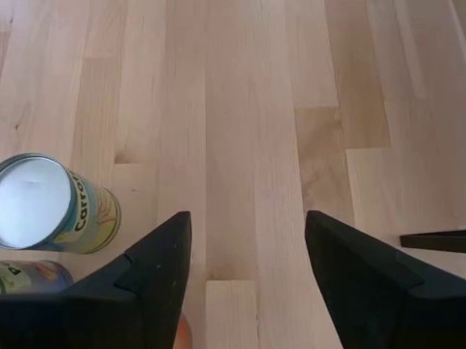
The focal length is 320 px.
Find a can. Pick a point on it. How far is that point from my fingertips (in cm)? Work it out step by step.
Where the fingertips would meet: at (253, 226), depth ≈ 10.9 cm
Can: at (44, 209), depth ≈ 21.4 cm
Forward = object depth - fingertip depth = 21.4 - 10.9 = 10.5 cm
Right of the fingertips ≈ -13.4 cm
Down from the fingertips ≈ 0.7 cm
Straight-line distance = √(forward² + right² + down²) = √(10.5² + (-13.4)² + 0.7²) = 17.0 cm
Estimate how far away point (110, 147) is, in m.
0.327
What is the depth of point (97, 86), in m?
0.348
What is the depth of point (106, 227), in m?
0.275
